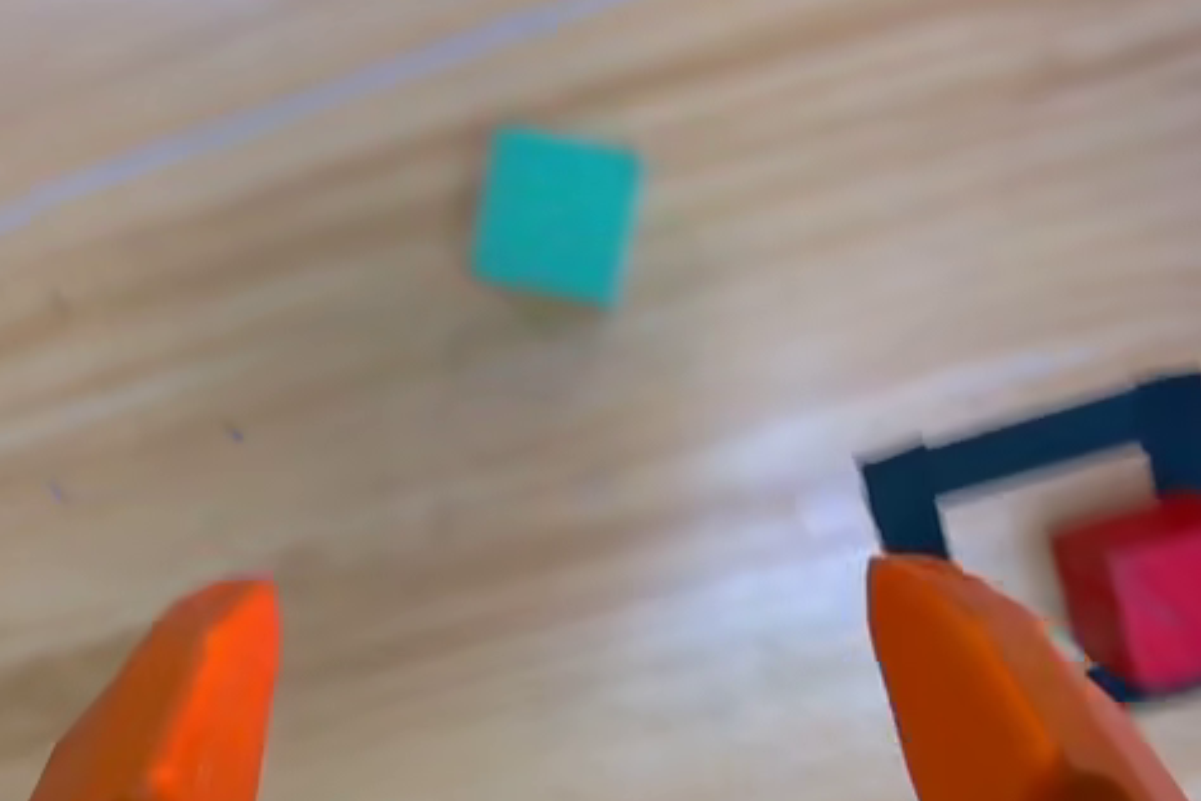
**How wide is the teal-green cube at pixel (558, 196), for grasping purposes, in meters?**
approximately 0.041 meters

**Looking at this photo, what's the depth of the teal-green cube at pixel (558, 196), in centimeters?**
approximately 26.4 centimeters

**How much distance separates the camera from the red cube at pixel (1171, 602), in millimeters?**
approximately 269 millimeters

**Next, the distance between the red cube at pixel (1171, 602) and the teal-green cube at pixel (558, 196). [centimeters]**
approximately 19.9 centimeters

